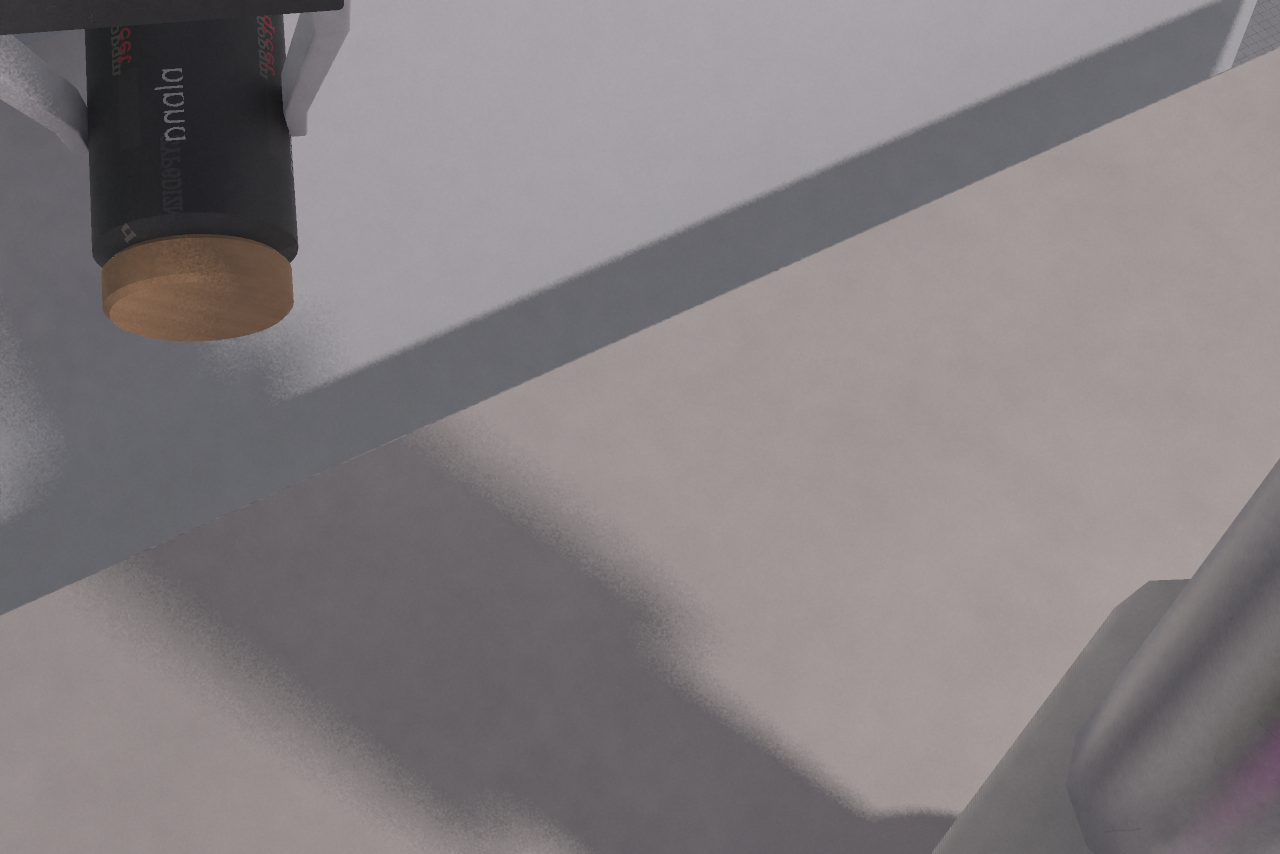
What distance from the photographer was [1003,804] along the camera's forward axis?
45.7 cm

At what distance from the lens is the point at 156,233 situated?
1.757 feet

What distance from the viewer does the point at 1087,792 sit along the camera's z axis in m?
0.430

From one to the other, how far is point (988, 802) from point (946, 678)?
10.47 inches

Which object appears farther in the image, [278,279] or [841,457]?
[841,457]

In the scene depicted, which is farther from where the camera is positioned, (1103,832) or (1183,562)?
(1183,562)

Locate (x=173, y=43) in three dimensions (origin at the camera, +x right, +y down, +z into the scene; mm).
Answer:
(-140, -115, 547)

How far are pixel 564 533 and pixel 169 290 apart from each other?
0.263 metres

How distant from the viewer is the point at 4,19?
45.8 centimetres

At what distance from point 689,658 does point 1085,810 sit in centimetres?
30.9

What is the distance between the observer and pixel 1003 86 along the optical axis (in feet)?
3.205

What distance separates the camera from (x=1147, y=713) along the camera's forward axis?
39.1 centimetres

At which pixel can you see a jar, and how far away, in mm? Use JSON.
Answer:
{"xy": [191, 177], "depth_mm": 536}

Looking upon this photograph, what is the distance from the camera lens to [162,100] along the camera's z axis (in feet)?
1.779

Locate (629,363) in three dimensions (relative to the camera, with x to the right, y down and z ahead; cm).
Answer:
(-0.5, -2.8, 81.0)

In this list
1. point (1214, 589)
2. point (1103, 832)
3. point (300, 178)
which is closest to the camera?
point (1214, 589)

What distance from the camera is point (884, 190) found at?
995 mm

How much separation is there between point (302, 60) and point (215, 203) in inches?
1.95
